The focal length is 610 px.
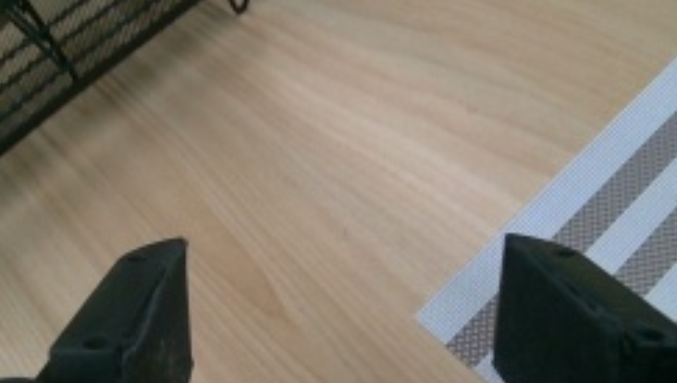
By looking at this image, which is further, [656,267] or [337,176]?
[337,176]

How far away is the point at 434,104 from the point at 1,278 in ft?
0.61

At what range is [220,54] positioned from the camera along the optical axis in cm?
28.3

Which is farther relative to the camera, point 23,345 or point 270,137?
point 270,137

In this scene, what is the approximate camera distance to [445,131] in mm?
243

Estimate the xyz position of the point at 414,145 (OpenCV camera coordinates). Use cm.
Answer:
(2.9, -1.7, 24.1)

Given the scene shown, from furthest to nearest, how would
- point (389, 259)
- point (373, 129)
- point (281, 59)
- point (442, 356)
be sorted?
1. point (281, 59)
2. point (373, 129)
3. point (389, 259)
4. point (442, 356)

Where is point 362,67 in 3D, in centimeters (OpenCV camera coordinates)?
(1.0, -5.3, 26.7)

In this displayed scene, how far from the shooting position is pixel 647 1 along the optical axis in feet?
0.88

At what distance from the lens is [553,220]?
0.709 ft

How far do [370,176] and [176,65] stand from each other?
4.44 inches

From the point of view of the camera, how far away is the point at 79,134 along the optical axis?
0.873ft

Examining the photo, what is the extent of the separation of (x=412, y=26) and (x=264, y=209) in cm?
11.0

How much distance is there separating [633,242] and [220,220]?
0.15 metres

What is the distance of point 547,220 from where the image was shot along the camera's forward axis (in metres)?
0.22

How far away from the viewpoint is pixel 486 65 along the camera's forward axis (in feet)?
0.85

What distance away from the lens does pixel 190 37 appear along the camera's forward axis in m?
0.29

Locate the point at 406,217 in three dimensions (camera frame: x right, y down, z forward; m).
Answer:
(0.024, 0.010, 0.223)

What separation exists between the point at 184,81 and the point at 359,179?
0.10 metres

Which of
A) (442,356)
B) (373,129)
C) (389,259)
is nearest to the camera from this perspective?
(442,356)

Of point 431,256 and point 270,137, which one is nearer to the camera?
point 431,256

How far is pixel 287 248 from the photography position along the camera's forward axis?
0.22 metres

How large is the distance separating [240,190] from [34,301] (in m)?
0.09
